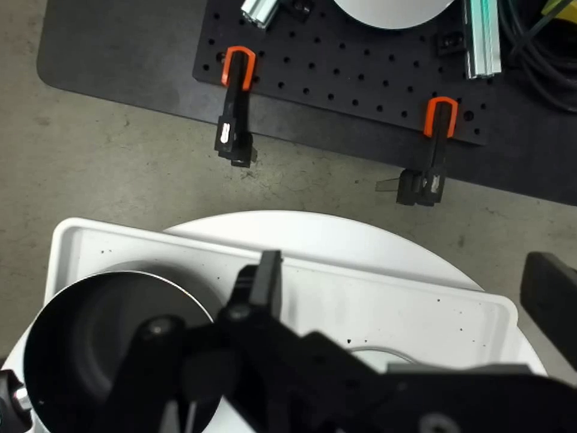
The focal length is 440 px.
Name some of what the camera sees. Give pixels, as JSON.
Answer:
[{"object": "lid", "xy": [377, 360]}]

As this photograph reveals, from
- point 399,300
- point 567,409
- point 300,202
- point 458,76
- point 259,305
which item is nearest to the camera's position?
point 567,409

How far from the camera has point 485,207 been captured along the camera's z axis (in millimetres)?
1351

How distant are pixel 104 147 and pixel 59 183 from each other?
0.207 metres

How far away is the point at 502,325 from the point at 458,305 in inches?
2.49

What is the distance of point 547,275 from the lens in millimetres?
139

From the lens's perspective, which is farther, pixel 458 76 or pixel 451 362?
pixel 451 362

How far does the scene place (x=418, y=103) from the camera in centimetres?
44.4

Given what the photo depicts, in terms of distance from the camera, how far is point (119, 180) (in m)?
1.565

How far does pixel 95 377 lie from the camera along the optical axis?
69.5 centimetres

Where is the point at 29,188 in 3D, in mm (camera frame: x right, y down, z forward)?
(-894, -97, 1593)

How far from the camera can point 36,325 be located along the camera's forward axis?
24.14 inches

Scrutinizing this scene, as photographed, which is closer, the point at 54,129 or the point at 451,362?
the point at 451,362

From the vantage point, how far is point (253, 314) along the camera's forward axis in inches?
4.59

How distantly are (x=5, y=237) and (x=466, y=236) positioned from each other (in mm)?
1566

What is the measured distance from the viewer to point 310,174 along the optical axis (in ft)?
4.890

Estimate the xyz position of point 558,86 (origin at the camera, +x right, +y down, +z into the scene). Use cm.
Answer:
(27.7, -13.3, 43.6)

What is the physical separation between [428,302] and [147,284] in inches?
16.26
